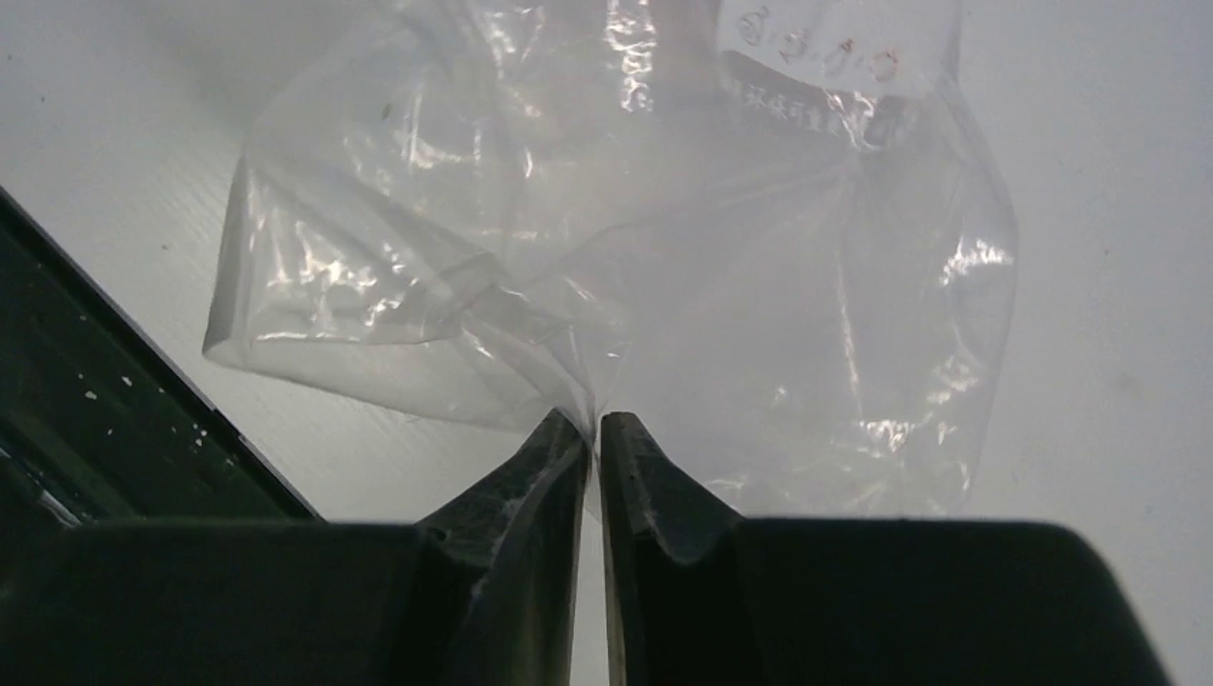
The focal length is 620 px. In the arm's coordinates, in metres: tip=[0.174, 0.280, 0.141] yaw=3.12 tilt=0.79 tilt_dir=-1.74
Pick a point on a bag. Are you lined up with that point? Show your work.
Bag: pixel (644, 215)
Going straight down, the gripper lands at: (552, 356)
Offset right in the image ≈ 0.041 m
Offset up in the image ≈ 0.063 m
Image right, in the arm's axes = (cos(yaw), sin(yaw)) = (cos(3.12), sin(3.12)) = (-1.000, 0.022)
Image up, in the arm's axes = (-sin(yaw), cos(yaw)) = (-0.022, -1.000)
Move = offset right × image right + offset up × image up = 0.041 × (-1.000, 0.022) + 0.063 × (-0.022, -1.000) = (-0.042, -0.062) m
Target = tip + move = (0.174, 0.280) + (-0.042, -0.062) = (0.132, 0.218) m
Length of the move = √((-0.042)² + (-0.062)²) = 0.075 m
Lined up (within 0.02 m)? 0.075 ≥ 0.02, so no
